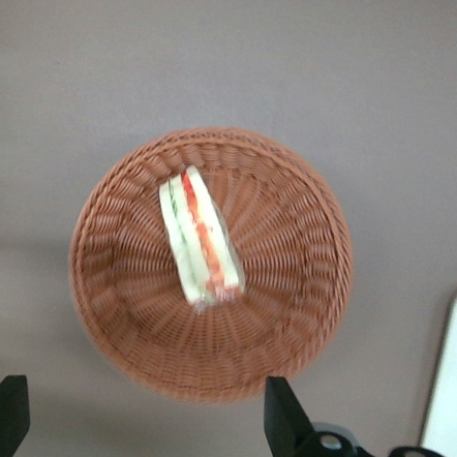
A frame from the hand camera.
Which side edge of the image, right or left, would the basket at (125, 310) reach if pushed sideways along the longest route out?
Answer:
right
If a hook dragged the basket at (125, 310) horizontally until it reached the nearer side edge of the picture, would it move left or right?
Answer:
left
